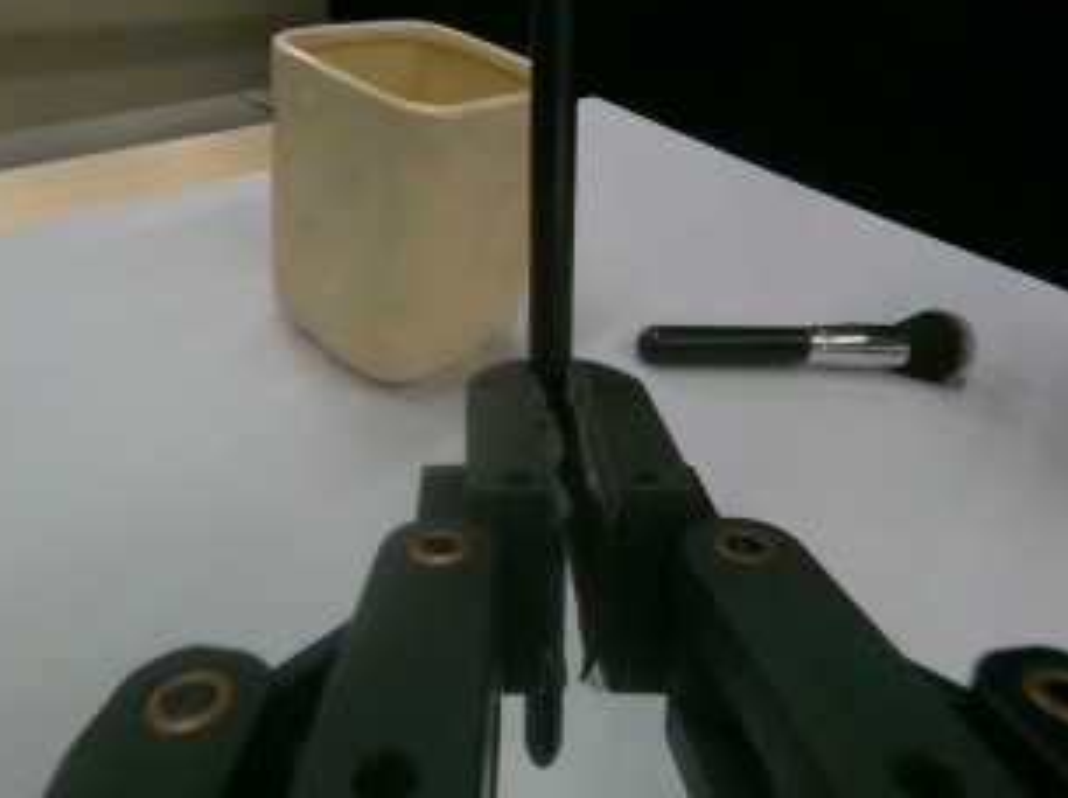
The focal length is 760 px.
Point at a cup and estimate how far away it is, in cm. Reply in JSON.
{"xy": [404, 204], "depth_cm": 23.5}
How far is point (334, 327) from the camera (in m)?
0.278
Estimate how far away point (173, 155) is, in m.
0.460
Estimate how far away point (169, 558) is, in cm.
21.3
